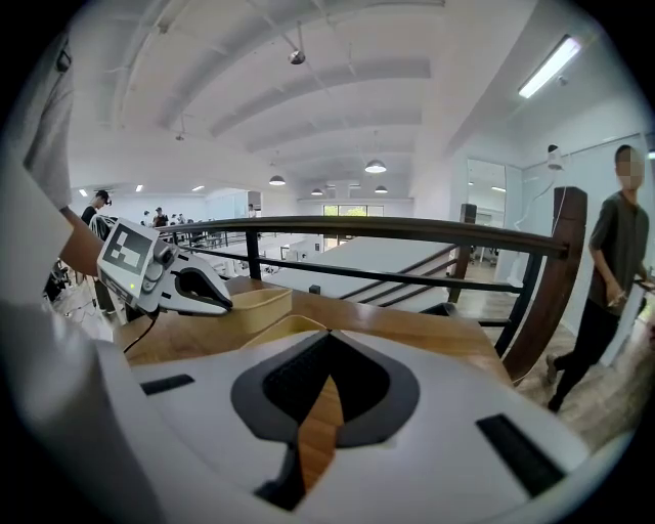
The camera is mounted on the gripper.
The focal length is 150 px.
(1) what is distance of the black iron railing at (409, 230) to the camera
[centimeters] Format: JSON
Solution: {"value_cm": 52}
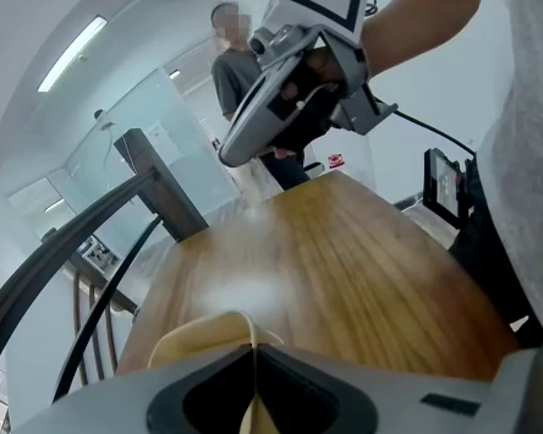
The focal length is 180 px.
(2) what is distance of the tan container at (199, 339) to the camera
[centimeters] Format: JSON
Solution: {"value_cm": 14}
